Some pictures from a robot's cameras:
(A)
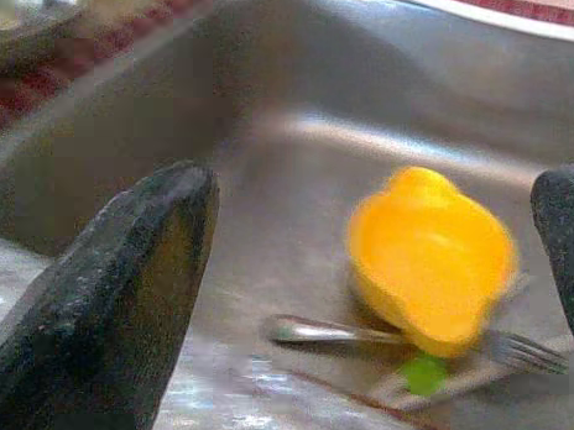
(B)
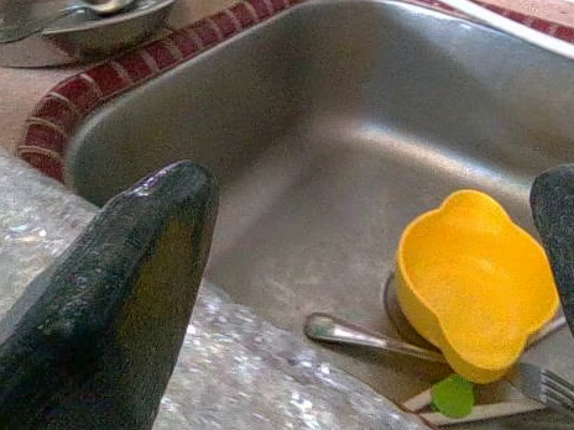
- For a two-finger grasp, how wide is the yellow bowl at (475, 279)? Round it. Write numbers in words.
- Ten centimetres
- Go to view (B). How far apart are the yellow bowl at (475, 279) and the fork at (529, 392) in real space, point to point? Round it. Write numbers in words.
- Eight centimetres
